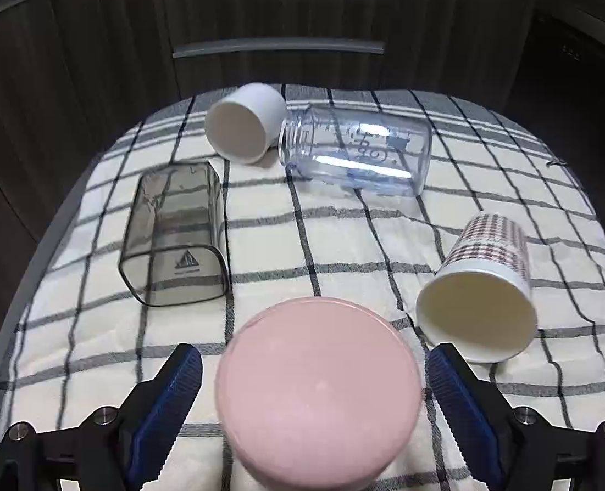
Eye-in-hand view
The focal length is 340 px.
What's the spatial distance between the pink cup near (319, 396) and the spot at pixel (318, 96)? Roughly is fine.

17in.

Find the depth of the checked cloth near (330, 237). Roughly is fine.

10in.

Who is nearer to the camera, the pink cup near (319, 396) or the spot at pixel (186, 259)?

The pink cup near (319, 396).

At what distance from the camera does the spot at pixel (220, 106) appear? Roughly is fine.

11in.

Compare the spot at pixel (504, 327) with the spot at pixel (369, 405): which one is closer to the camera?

The spot at pixel (369, 405).

